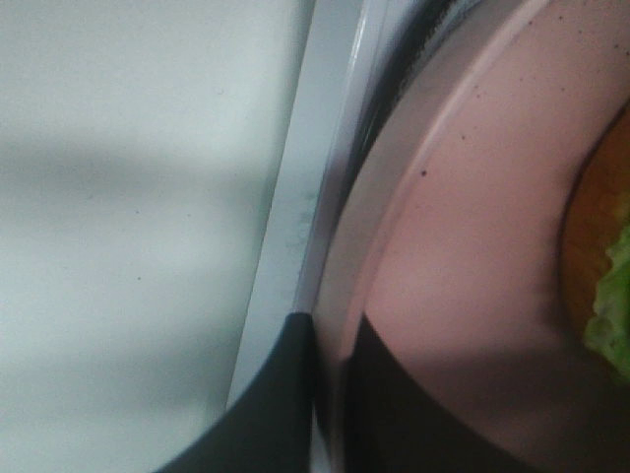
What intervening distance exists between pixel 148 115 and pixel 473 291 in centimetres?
11.8

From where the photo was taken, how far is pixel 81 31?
0.150 metres

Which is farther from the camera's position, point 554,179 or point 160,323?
point 160,323

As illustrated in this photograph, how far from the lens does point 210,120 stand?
0.580ft

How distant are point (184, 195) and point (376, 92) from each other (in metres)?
0.081

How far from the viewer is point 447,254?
5.16 inches

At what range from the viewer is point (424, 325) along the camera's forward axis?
0.443 ft

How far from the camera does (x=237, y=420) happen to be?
0.074 meters

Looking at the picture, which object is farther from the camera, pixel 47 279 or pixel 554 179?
pixel 47 279

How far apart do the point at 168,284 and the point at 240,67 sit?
85mm

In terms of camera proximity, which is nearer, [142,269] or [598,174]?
[598,174]

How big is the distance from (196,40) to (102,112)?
3.9 cm

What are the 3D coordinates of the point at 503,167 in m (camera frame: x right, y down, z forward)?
(0.049, -0.013, 0.128)

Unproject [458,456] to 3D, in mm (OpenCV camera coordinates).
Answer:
(19, 31, 64)

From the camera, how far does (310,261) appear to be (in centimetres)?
15.2

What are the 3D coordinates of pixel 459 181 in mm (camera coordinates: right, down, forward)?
(36, -9, 124)

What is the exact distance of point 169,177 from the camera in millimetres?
176

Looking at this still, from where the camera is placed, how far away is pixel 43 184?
0.513 ft

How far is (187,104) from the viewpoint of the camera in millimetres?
172

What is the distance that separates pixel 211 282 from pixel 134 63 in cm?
8.5

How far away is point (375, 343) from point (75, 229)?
0.386 feet
